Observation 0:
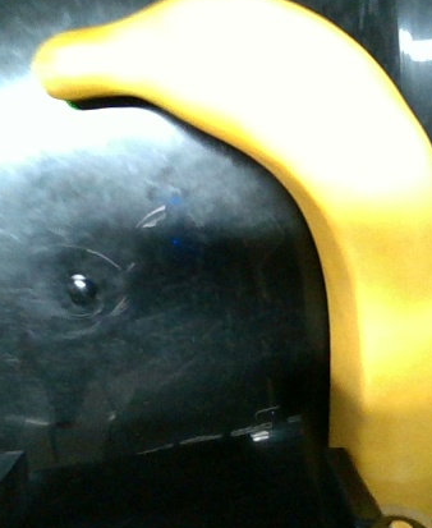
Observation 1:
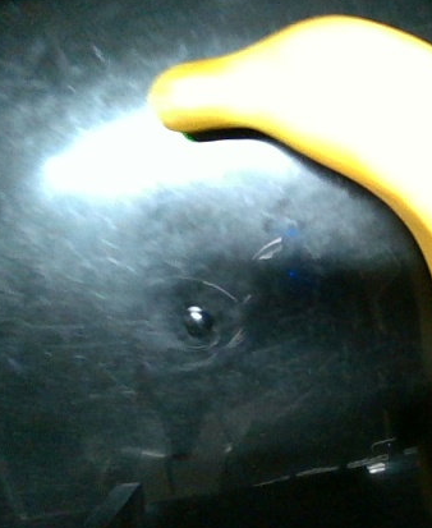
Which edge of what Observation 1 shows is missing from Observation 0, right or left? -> left
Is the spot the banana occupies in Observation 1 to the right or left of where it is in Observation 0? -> right
